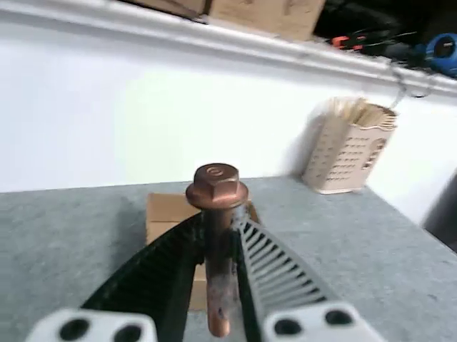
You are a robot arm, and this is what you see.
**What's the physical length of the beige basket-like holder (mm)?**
Around 210mm.

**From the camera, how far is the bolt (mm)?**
Around 114mm.

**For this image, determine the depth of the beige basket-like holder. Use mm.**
Around 628mm.

